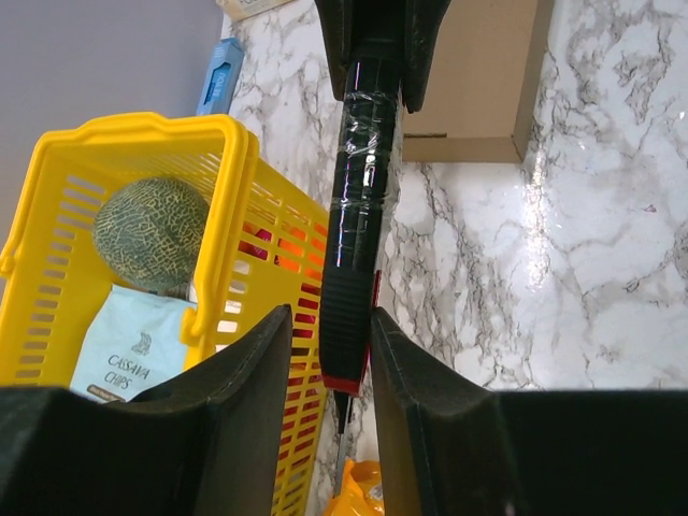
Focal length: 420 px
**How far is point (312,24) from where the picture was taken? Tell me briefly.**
610 mm or so.

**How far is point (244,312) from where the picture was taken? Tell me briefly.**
332 mm or so.

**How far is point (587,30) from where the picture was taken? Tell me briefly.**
411 mm or so.

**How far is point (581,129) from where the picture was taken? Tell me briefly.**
399 mm or so.

